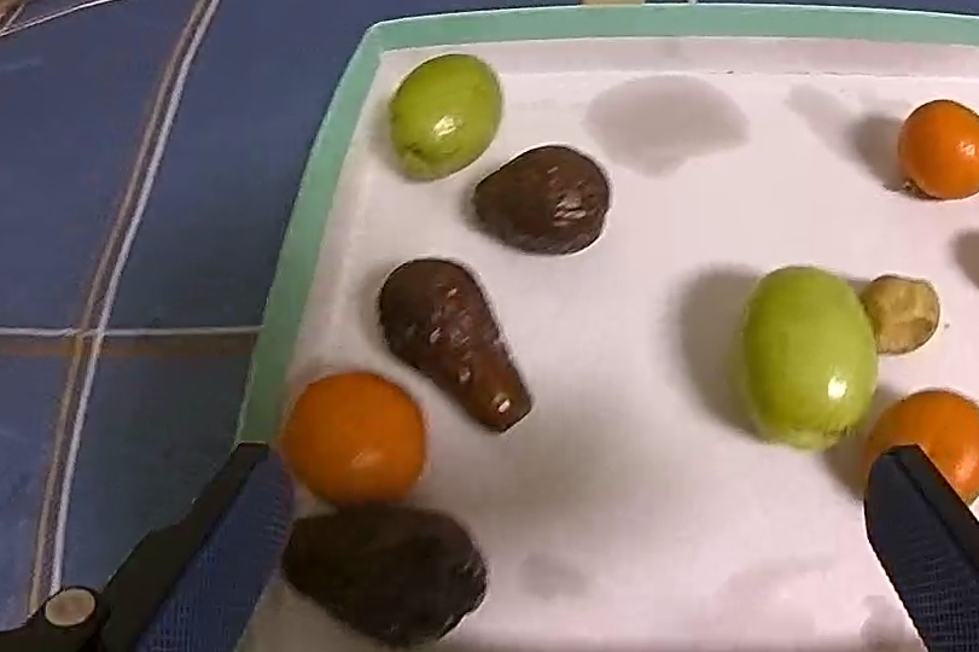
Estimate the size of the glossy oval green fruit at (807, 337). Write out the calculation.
Physical span ≈ 4.7 cm
Opposite edges: (807, 267), (807, 449)
Span in the image = 449 - 267 = 182 px
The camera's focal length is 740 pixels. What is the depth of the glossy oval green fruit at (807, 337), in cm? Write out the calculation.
Distance = focal length · physical span / span in the image = 740 · 4.7 / 182 = 19.1 cm
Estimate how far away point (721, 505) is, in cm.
19.1
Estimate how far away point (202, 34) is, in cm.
33.2
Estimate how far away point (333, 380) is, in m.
0.19
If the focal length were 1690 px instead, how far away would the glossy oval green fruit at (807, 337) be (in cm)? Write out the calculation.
Distance = focal length · physical span / span in the image = 1690 · 4.7 / 182 = 43.6 cm
